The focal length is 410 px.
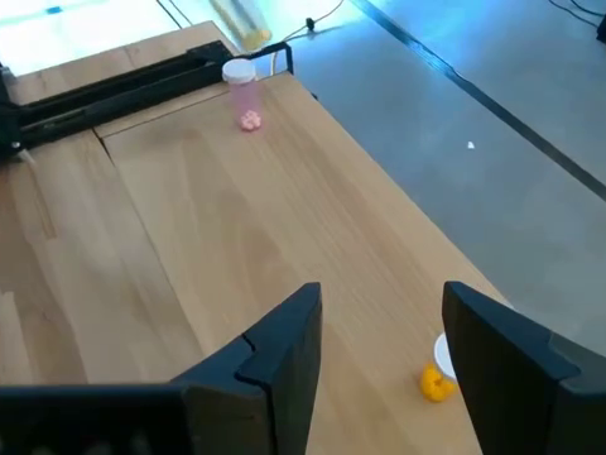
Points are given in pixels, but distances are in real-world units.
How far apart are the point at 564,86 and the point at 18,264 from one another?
2.26m

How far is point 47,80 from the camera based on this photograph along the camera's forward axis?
0.69 meters

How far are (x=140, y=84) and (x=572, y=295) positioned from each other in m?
1.39

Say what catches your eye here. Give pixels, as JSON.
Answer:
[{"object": "orange bottle", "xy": [438, 382]}]

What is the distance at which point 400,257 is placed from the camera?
0.998 ft

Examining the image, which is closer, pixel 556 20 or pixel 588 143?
pixel 588 143

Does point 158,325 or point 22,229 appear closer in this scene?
point 158,325

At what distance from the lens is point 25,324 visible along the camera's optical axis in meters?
0.46

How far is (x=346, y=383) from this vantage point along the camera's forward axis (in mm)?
256

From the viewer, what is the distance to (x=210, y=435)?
0.04m

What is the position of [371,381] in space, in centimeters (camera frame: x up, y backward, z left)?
(-9.7, -25.5, -4.4)

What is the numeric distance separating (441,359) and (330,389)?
0.08 m

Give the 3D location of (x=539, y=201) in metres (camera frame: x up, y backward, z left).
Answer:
(0.102, -1.511, -0.932)

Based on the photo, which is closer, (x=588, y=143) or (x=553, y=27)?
(x=588, y=143)

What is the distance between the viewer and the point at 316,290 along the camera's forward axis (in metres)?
0.10

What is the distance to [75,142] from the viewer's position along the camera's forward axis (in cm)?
61.1

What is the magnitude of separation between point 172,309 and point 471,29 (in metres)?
2.38

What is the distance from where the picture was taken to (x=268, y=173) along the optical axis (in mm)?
359
